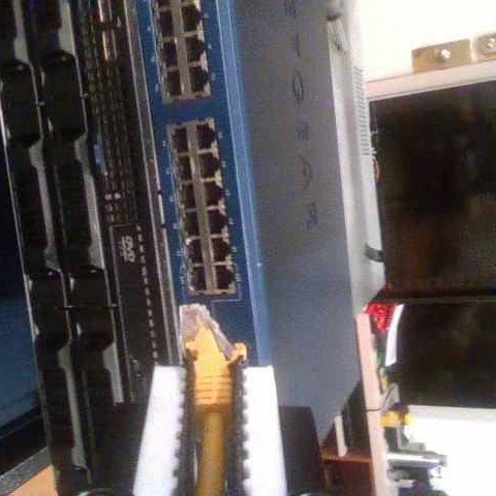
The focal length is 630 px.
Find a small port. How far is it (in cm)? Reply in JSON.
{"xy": [198, 76], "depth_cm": 30.9}
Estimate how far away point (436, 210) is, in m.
2.641
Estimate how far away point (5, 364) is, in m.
0.495
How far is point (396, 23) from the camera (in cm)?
270.2
